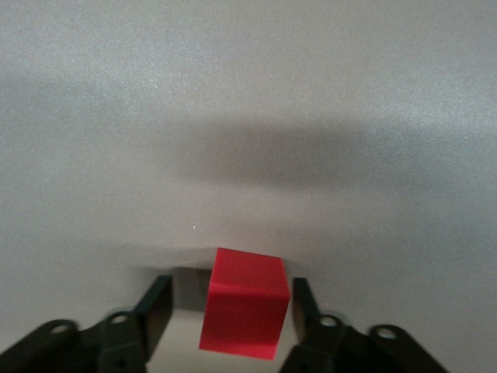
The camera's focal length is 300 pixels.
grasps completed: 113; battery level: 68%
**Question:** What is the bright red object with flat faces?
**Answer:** It is a cube-shaped block.

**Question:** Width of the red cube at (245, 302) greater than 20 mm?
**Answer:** Yes.

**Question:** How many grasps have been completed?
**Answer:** 113 grasps have been completed.

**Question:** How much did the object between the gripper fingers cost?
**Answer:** Can't tell from the photo.

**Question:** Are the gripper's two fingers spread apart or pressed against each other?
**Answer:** The two fingers are spread apart.

